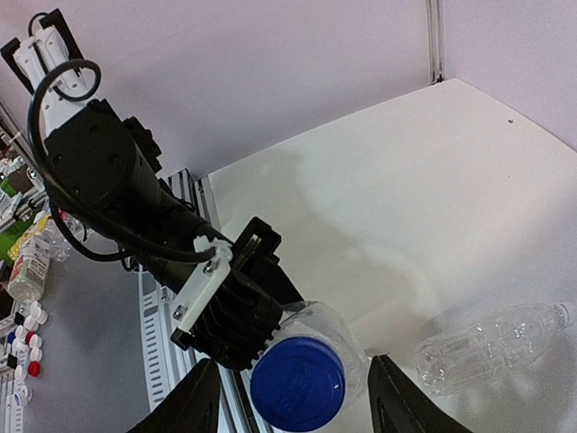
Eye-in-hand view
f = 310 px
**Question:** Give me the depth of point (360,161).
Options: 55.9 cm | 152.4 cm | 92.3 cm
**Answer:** 55.9 cm

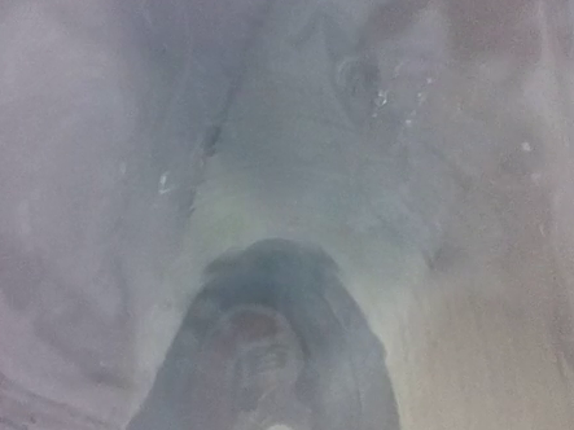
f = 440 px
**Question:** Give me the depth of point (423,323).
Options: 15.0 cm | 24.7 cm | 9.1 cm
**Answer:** 24.7 cm

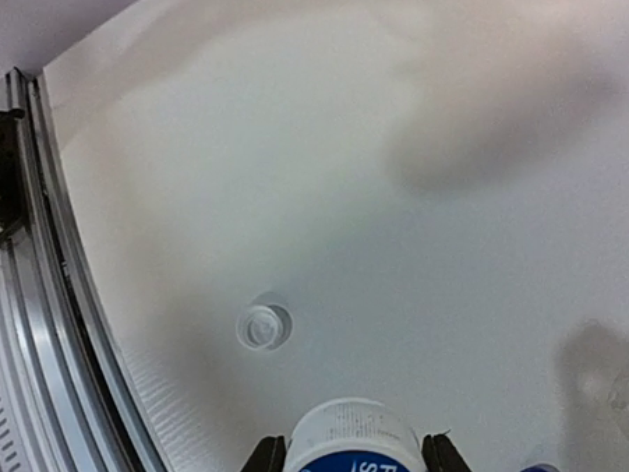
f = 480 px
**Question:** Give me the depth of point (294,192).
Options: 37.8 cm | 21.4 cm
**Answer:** 37.8 cm

